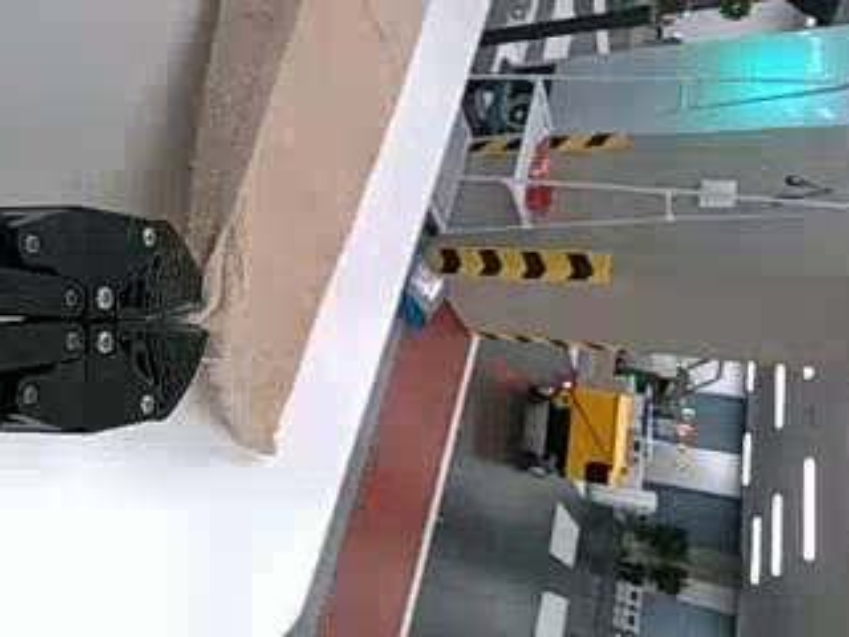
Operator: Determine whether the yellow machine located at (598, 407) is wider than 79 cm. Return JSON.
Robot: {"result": false}
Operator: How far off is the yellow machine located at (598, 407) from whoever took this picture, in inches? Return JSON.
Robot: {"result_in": 176.0}
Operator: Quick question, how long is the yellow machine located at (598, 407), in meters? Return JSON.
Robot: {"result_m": 0.685}
